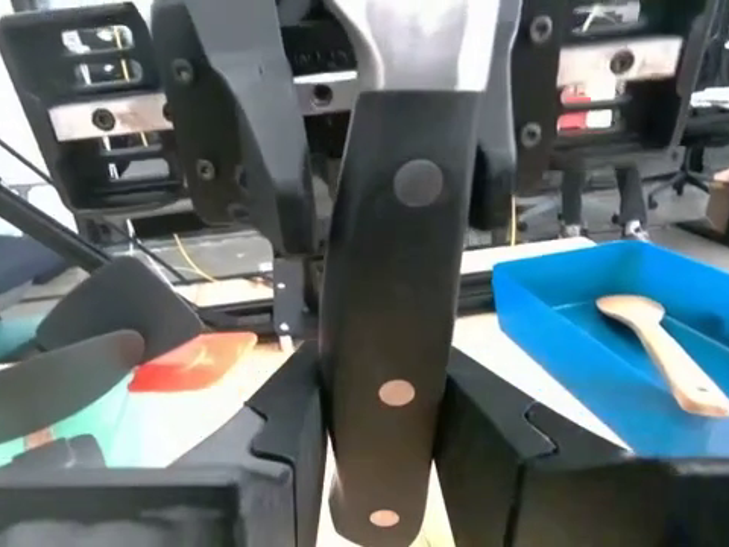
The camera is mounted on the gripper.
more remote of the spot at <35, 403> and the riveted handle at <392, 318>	The spot at <35, 403>
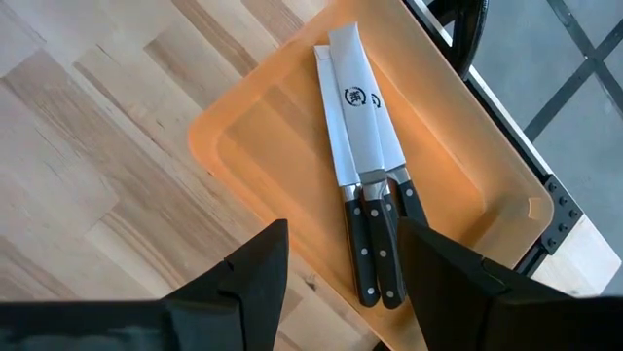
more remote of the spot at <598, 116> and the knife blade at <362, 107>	The spot at <598, 116>
